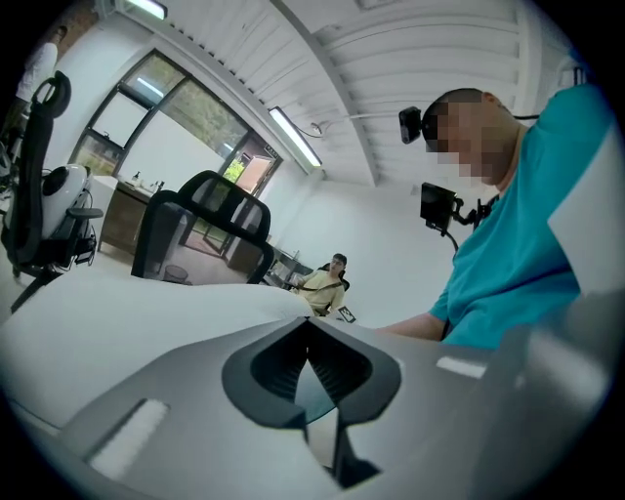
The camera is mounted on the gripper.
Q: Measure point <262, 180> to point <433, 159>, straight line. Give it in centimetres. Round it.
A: 311 centimetres
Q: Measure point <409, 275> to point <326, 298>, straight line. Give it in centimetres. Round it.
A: 118 centimetres
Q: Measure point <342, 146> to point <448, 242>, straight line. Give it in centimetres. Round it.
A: 222 centimetres
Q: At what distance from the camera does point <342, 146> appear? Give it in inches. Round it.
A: 87 inches
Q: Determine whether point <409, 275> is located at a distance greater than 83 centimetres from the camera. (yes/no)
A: yes
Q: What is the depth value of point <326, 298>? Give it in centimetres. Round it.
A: 167 centimetres
